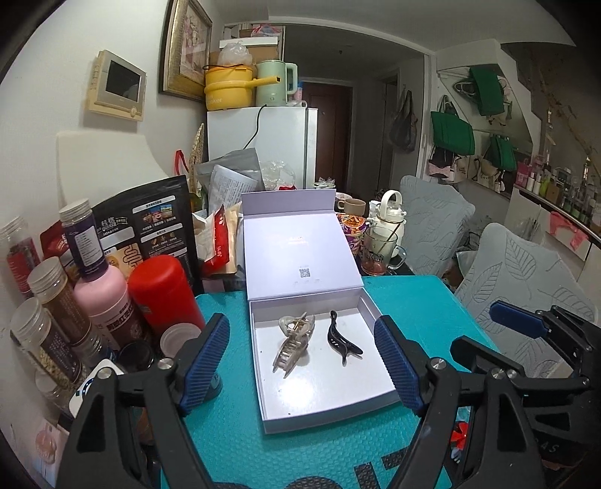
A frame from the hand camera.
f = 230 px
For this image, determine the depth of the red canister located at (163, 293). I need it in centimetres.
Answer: 29.6 centimetres from the camera.
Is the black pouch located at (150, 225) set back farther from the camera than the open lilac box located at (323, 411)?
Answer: Yep.
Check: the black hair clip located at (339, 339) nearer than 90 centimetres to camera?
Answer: Yep.
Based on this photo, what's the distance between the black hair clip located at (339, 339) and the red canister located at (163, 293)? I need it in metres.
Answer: It's about 0.296 metres.
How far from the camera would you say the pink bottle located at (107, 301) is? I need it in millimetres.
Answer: Maybe 249 millimetres.
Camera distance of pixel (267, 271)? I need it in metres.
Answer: 0.439 metres, roughly.
